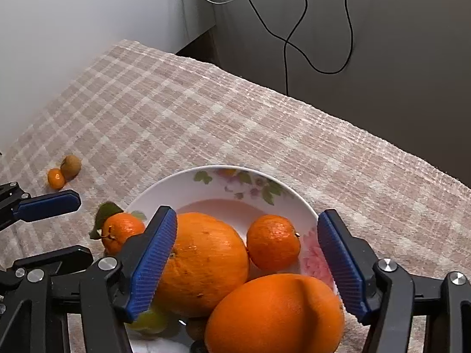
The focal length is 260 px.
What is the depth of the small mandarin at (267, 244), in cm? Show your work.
True size ~ 3.5 cm
Endpoints: (246, 247), (300, 240)
Apparent size = sqrt((300 - 246)**2 + (247 - 240)**2) = 54 px
Distance from the camera = focal length * true size / apparent size = 260 * 3.5 / 54 = 16.9 cm
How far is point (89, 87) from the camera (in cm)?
37.8
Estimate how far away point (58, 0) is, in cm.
32.5
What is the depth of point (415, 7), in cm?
33.1
